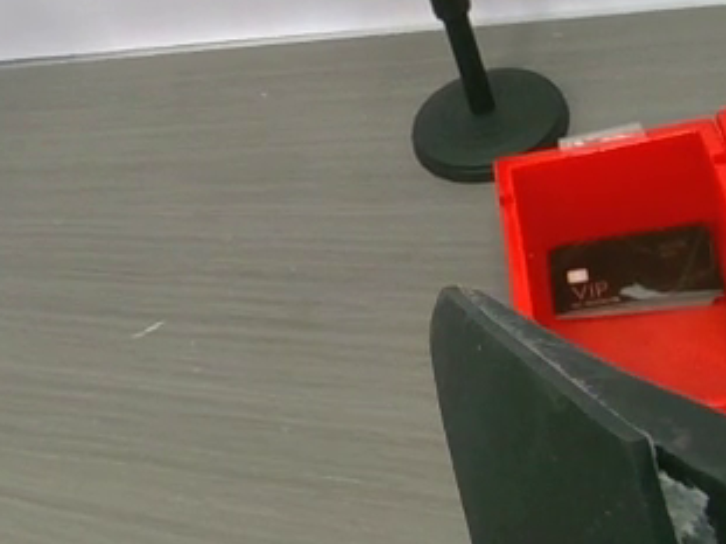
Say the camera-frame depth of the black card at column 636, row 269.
636 millimeters.
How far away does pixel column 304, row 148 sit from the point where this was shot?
815 millimeters.
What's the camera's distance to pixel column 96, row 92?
969 millimeters.
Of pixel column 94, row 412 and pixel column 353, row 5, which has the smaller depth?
Pixel column 94, row 412.
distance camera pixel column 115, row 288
767 millimeters.
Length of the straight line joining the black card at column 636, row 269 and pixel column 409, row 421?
160 millimeters.
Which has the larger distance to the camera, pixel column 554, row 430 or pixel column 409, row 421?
Pixel column 409, row 421.
